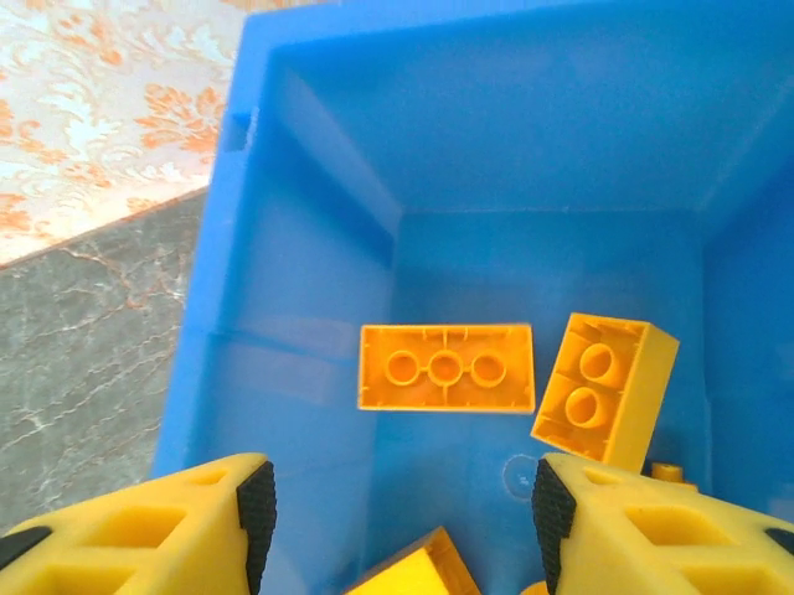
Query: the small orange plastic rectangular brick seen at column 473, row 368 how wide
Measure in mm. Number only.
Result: 30
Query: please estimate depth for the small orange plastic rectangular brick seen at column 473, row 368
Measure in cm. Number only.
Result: 16.9
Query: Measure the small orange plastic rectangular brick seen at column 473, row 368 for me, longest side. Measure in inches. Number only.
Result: 2.4
